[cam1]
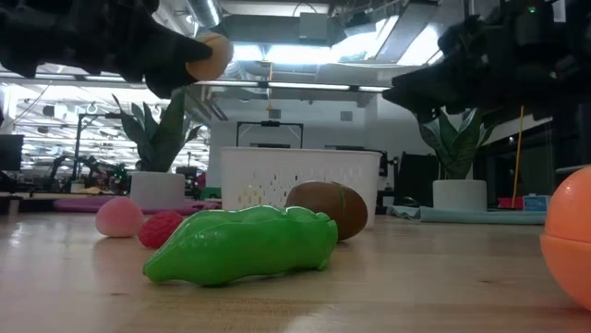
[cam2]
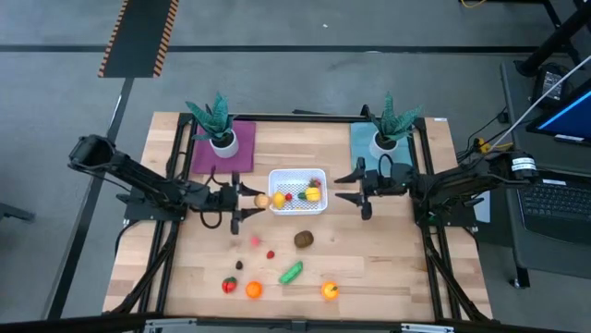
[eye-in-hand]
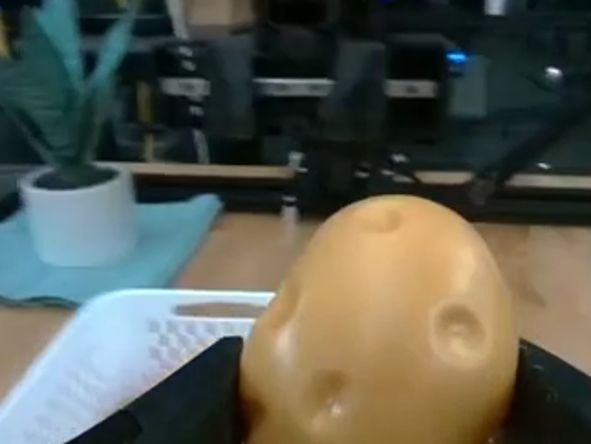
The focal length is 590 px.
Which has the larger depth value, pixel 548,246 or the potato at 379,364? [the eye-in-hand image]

Pixel 548,246 is the more distant one.

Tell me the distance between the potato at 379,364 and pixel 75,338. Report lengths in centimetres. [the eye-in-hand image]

It's about 25.4 centimeters.

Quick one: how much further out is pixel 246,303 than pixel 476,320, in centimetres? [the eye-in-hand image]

Pixel 246,303 is 24.7 centimeters farther back.

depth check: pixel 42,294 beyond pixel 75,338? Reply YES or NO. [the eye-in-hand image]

YES

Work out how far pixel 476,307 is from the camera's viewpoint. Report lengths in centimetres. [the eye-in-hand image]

Looks like 8.4 centimeters.

